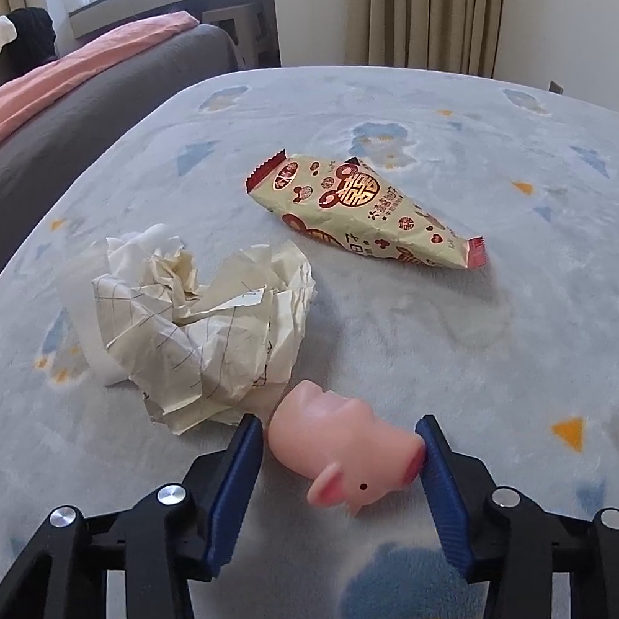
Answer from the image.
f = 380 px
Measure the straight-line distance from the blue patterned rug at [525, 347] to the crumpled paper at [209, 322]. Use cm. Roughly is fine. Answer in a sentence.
The actual distance between the blue patterned rug at [525, 347] and the crumpled paper at [209, 322] is close to 13 centimeters.
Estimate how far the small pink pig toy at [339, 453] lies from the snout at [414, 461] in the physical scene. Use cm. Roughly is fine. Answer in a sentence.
In the real scene, the snout at [414, 461] and the small pink pig toy at [339, 453] are separated by 2 centimeters, point to point.
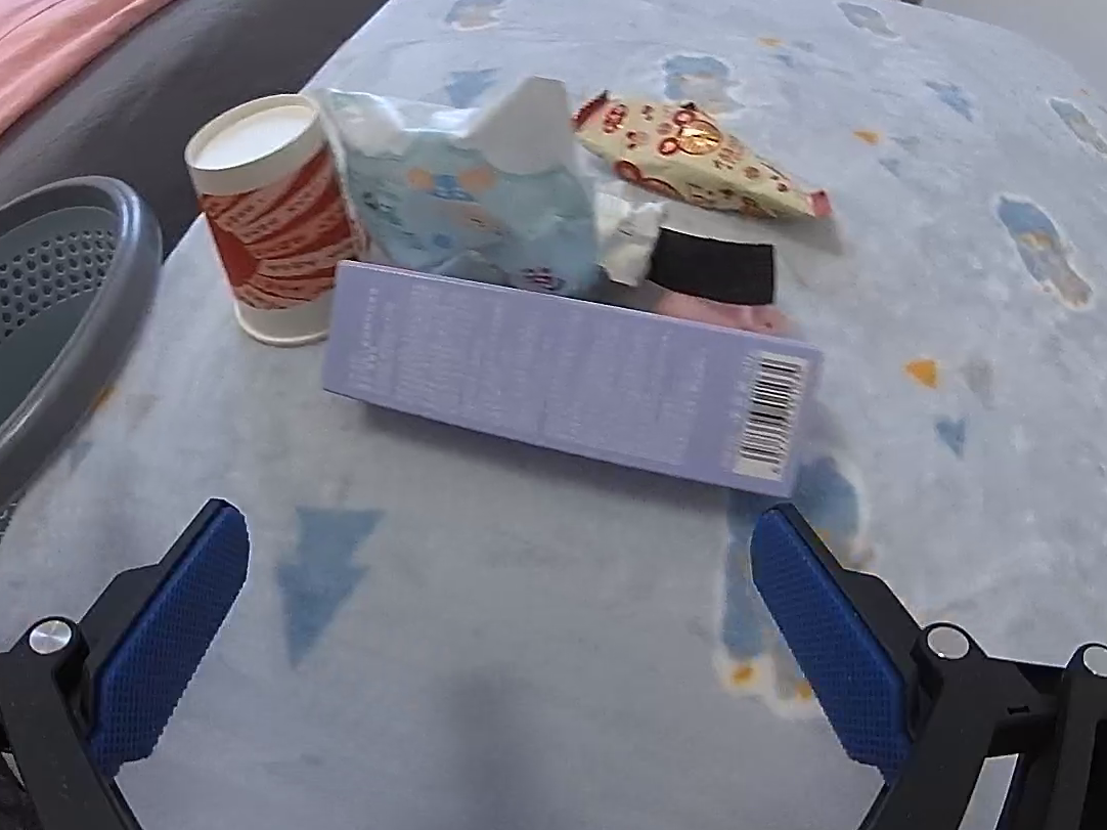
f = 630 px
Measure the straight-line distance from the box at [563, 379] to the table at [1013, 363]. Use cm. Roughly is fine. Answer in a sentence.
The actual distance between the box at [563, 379] and the table at [1013, 363] is close to 20 centimeters.
